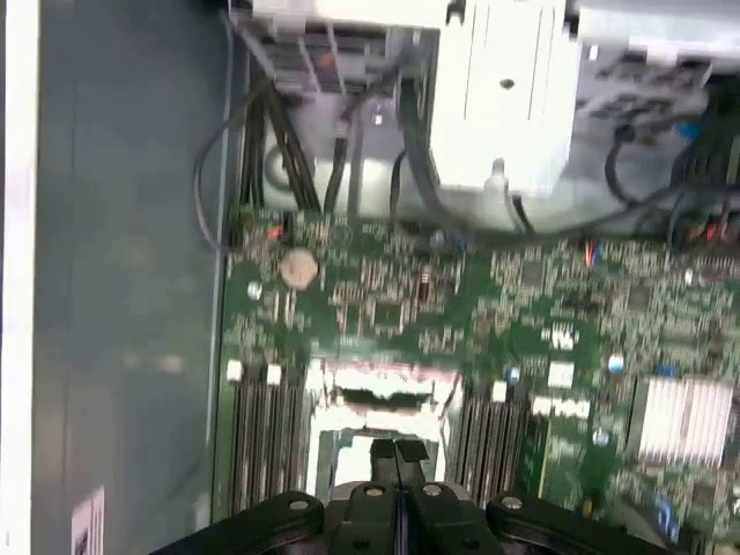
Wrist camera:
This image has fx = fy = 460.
**Question:** Filling the blank in 'the coin battery near (300, 268) is to the ___ of the finned heatsink near (682, 422)', which word makes it false, right or left?
**Answer:** Right.

**Question:** Is the pixel column number of the finned heatsink near (682, 422) lower than that of the image's centre column?
**Answer:** No.

**Question:** If a waterline drawn on the image rose steadily from its bottom edge, which of the finned heatsink near (682, 422) or the coin battery near (300, 268) would it reach first?
**Answer:** The finned heatsink.

